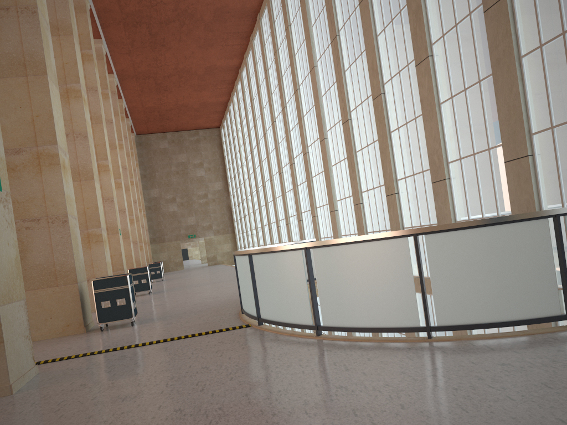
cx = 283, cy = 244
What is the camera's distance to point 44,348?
12534mm

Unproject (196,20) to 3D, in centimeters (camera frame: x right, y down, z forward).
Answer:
(-581, -1506, 3287)

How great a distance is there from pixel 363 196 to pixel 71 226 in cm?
1122

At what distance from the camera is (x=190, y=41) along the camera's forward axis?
36090mm

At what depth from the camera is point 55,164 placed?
14.4 meters

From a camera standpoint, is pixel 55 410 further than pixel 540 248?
No

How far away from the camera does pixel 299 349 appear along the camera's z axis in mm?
8315

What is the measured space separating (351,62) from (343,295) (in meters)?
13.8

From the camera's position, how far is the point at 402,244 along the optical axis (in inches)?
307

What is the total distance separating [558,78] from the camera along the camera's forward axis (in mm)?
9700

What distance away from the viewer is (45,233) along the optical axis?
14.3 m

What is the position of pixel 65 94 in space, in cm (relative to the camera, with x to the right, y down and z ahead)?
(-921, -633, 2071)

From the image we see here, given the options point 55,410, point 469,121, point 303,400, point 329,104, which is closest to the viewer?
point 303,400

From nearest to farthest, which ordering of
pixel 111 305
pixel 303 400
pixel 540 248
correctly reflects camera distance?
pixel 303 400 < pixel 540 248 < pixel 111 305

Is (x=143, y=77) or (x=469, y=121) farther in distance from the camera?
(x=143, y=77)

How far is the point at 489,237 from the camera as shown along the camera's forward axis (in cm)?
730

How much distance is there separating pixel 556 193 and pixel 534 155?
3.29 ft

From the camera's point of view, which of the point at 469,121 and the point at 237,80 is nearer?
the point at 469,121

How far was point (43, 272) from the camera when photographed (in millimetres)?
14280

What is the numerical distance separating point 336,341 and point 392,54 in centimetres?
1133

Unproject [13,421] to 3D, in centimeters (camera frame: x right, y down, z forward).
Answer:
(-359, 235, 650)

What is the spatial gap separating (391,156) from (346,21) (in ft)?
20.6

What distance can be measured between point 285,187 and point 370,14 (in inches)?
665
